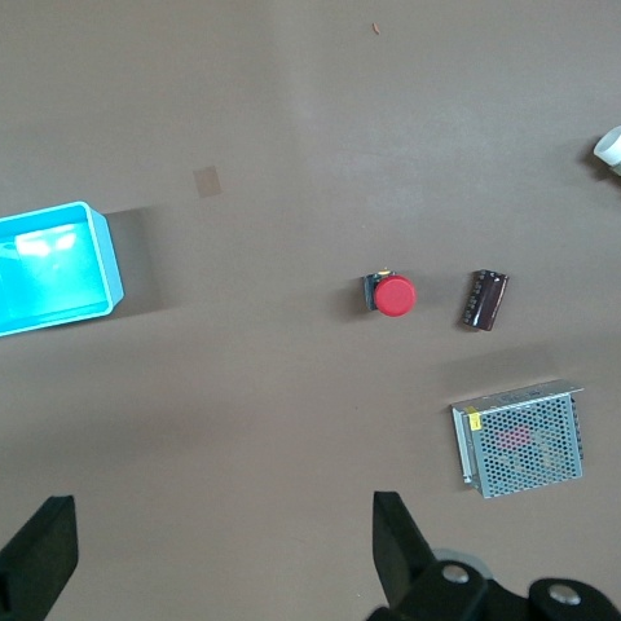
### the 3d offset from hand to the button in hand frame
(Unit: cm) Return JSON. Use signs: + is right and down and forward.
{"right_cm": 13.7, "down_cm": -5.4, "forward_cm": 31.2}

